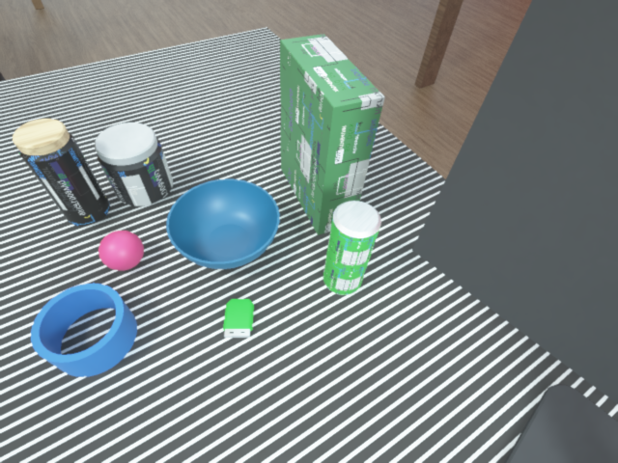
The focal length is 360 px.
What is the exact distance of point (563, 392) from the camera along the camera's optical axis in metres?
0.413

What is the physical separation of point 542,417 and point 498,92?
36.3 cm

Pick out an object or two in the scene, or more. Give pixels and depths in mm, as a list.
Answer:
- plug (238,318): 444 mm
- can (350,246): 396 mm
- jar (62,170): 449 mm

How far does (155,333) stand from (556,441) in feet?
1.506

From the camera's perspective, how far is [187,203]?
0.517m

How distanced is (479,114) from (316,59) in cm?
25.7

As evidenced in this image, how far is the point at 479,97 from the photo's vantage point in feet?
6.691

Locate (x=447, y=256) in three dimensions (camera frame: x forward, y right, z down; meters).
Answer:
(0.327, 0.125, 0.022)

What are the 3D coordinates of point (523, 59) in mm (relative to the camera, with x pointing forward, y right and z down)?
(202, 120, -96)

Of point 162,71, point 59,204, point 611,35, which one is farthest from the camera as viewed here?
point 162,71

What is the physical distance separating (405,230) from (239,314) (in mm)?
280

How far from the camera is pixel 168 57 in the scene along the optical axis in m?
0.846

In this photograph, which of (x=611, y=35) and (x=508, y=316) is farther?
(x=508, y=316)

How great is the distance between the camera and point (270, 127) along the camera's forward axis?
0.702m

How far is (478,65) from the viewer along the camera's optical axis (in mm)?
2279

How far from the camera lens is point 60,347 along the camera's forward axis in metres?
0.421

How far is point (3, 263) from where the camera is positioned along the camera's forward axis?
48.6 centimetres

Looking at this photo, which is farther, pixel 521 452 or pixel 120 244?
pixel 120 244
